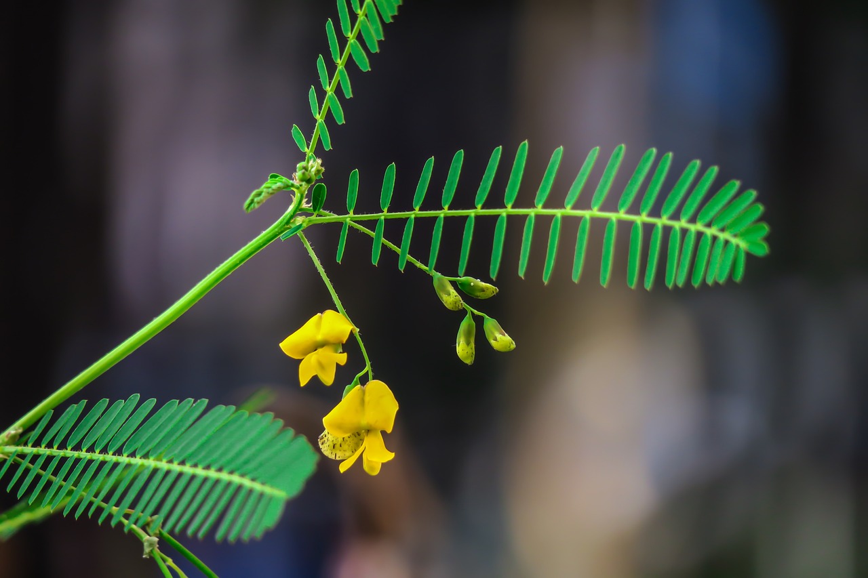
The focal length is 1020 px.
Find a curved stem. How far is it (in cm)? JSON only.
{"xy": [160, 319], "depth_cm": 17.4}
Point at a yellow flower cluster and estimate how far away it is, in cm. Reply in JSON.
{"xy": [355, 405], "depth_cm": 19.4}
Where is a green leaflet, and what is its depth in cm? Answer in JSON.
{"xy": [551, 248], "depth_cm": 18.5}
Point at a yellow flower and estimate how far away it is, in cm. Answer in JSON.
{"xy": [360, 427], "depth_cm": 19.6}
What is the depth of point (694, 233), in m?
0.177
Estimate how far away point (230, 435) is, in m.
0.169
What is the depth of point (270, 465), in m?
0.160
